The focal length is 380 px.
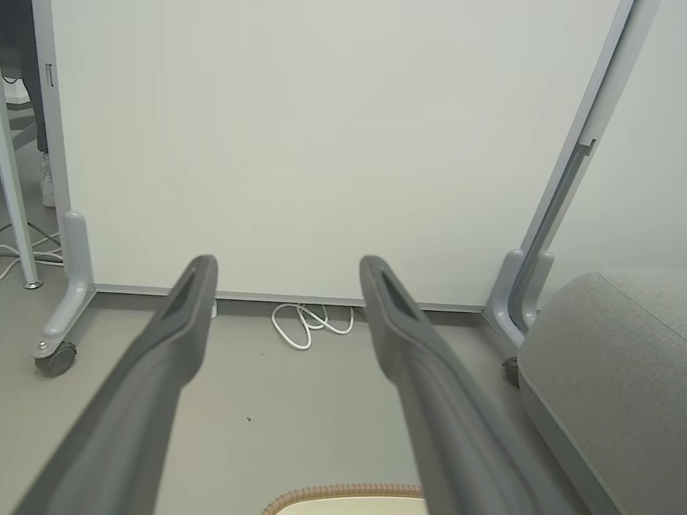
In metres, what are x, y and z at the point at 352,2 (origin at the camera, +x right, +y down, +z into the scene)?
(0.017, -0.424, 0.613)

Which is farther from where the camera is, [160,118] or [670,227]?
[670,227]

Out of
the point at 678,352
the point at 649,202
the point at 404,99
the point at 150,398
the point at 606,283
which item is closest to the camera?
the point at 150,398

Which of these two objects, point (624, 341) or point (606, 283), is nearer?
point (624, 341)

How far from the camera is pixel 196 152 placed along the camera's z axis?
2.241 feet

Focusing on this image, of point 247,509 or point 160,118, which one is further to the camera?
point 160,118

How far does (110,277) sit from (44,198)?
2.620ft

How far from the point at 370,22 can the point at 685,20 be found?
60.5 cm

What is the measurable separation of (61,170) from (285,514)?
2.260ft

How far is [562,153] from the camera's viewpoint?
82.4cm

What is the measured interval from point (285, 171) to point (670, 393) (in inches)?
25.61

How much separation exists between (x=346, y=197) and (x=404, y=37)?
0.308 metres

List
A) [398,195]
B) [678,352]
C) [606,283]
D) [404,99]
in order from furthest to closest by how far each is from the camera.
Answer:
[398,195]
[404,99]
[606,283]
[678,352]

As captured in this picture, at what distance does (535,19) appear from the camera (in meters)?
0.680

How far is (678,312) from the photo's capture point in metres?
0.538

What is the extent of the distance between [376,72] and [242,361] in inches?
24.32

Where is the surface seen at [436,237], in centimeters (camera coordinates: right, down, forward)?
(20.5, -4.6, 87.3)

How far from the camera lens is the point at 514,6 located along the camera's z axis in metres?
0.663

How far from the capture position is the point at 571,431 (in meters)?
0.611

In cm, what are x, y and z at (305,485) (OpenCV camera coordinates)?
(-5.8, 34.6, 58.5)

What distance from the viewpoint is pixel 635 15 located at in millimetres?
709

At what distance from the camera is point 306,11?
0.605 m

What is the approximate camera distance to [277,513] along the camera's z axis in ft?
1.313
